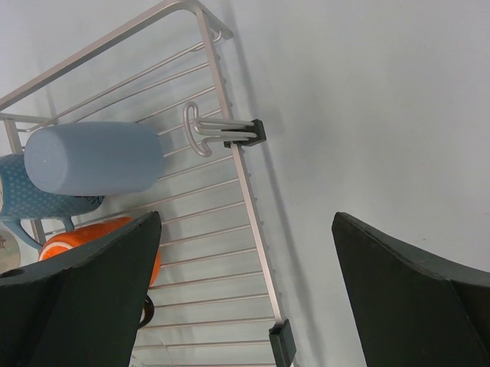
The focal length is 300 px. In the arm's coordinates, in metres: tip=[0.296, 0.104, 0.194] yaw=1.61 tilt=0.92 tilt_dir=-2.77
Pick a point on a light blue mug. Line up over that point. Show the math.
Light blue mug: at (23, 202)
Where the gripper would land: (314, 196)
Offset right in the picture ≈ -0.245 m
Offset up in the picture ≈ -0.003 m
Picture right, in the arm's axes = (cos(yaw), sin(yaw)) = (cos(1.61), sin(1.61)) = (-0.039, 0.999)
Picture up, in the arm's axes = (-sin(yaw), cos(yaw)) = (-0.999, -0.039)
Move = offset right × picture right + offset up × picture up = -0.245 × (-0.039, 0.999) + (-0.003) × (-0.999, -0.039) = (0.013, -0.245) m
Goal = tip + move = (0.296, 0.104) + (0.013, -0.245) = (0.309, -0.141) m
Length of the move = √(0.013² + (-0.245)²) = 0.245 m
Lined up to begin with (within 0.02 m)? 0.245 ≥ 0.02, so no
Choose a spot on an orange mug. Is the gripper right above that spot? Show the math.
Orange mug: at (62, 242)
Where the gripper would land: (314, 196)
Offset right in the picture ≈ -0.205 m
Offset up in the picture ≈ -0.040 m
Picture right, in the arm's axes = (cos(yaw), sin(yaw)) = (cos(1.61), sin(1.61)) = (-0.039, 0.999)
Picture up, in the arm's axes = (-sin(yaw), cos(yaw)) = (-0.999, -0.039)
Move = offset right × picture right + offset up × picture up = -0.205 × (-0.039, 0.999) + (-0.040) × (-0.999, -0.039) = (0.048, -0.203) m
Goal = tip + move = (0.296, 0.104) + (0.048, -0.203) = (0.344, -0.099) m
Length of the move = √(0.048² + (-0.203)²) = 0.209 m
Lined up (within 0.02 m)? 0.209 ≥ 0.02, so no
